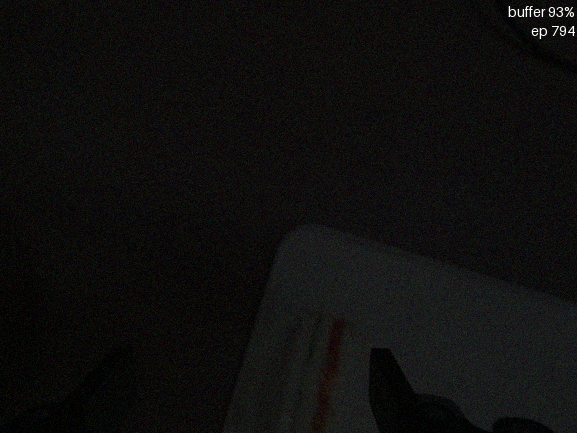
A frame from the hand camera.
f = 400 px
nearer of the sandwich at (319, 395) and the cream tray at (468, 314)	The sandwich
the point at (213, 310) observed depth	382 mm
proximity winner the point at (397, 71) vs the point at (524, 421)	The point at (524, 421)
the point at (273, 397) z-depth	360 mm
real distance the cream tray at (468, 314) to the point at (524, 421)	300 mm
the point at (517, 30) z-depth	362 mm
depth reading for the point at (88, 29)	384 mm
